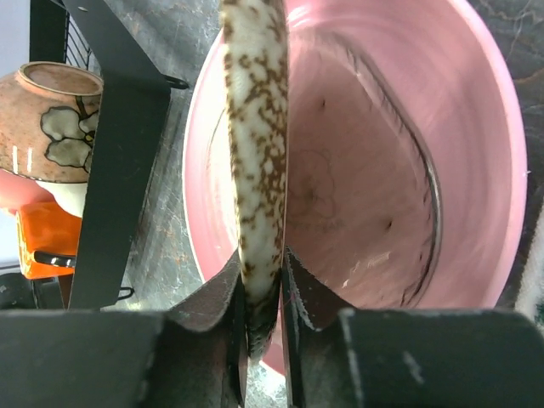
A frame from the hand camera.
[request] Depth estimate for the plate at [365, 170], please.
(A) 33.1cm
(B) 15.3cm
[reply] B
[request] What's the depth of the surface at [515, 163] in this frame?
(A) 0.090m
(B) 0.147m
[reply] A
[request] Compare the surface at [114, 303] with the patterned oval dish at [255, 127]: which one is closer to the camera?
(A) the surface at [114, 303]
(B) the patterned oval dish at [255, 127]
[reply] B
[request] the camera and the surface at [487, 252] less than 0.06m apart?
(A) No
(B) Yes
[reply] A
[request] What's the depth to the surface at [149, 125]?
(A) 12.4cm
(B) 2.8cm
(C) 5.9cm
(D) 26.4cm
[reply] D
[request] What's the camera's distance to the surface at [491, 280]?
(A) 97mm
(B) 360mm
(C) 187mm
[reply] A
